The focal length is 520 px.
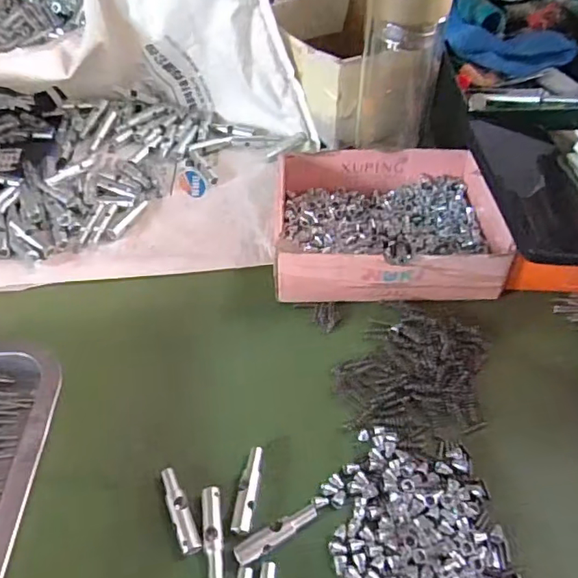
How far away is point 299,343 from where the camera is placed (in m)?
0.39

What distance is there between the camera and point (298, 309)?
15.93 inches

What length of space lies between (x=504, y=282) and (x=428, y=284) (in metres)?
0.06

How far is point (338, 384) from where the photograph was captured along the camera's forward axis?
0.36m

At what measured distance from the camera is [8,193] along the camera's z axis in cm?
49.7

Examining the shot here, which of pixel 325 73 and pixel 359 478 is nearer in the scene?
pixel 359 478

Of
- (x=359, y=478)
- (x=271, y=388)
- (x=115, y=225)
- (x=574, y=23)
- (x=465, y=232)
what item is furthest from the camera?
(x=574, y=23)

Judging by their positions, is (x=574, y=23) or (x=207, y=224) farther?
(x=574, y=23)

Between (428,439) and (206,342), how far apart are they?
0.577 feet

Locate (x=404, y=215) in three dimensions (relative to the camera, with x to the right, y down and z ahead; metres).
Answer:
(0.102, -0.064, 0.455)

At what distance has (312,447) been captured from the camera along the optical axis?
0.34 m

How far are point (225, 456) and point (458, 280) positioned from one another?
0.21 meters

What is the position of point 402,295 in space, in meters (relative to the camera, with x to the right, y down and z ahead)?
(0.086, 0.005, 0.394)

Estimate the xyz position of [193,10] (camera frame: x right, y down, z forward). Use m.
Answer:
(-0.093, -0.271, 0.503)

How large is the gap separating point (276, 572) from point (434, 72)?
0.40 metres

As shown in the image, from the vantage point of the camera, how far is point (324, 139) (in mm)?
536

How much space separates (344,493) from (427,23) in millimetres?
344

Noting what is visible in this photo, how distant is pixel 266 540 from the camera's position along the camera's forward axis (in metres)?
0.29

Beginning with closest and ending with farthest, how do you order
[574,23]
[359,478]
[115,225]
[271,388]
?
[359,478] → [271,388] → [115,225] → [574,23]

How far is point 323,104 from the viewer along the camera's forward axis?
0.51 metres

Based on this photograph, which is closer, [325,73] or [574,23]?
[325,73]

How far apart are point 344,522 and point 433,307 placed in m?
0.17

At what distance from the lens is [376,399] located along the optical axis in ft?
1.15
